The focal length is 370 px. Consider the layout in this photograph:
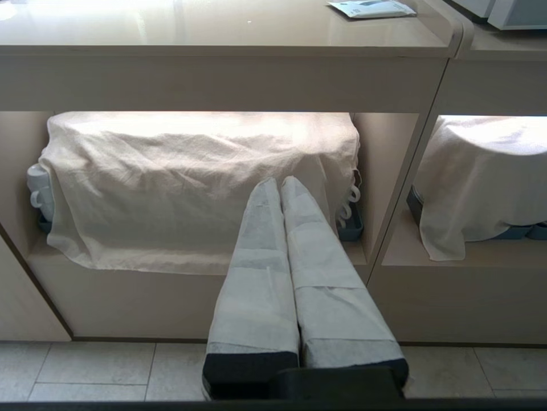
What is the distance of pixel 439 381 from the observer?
1.105m

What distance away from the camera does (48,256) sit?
2.772ft

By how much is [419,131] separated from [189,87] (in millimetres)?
383

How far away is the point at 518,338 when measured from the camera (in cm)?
113.8

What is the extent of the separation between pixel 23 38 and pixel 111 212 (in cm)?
41.4

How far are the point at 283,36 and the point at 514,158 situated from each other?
57.9 centimetres

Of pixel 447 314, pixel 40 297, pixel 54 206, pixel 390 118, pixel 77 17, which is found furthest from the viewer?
pixel 447 314

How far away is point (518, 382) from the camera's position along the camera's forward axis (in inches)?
43.96

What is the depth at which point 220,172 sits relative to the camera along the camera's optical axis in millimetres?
820

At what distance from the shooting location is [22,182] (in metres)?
0.792

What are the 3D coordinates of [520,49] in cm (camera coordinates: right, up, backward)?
(34.4, 21.7, -54.3)

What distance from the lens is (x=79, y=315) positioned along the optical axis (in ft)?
3.293

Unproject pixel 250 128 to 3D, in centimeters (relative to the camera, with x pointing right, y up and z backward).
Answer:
(-5.6, 18.4, -88.6)

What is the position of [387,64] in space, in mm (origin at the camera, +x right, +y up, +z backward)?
(162, 202, -548)

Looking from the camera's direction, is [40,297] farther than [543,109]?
Yes

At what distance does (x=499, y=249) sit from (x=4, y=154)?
1.151 meters

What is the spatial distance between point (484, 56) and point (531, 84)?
0.333 ft

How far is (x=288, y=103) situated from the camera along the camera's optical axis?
22.86 inches

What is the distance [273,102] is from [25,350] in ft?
3.588

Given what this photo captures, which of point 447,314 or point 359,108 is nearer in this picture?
point 359,108

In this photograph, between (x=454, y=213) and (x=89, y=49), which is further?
(x=454, y=213)

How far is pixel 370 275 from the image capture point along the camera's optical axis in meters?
0.906

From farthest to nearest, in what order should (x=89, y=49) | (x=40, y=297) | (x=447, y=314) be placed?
1. (x=447, y=314)
2. (x=40, y=297)
3. (x=89, y=49)
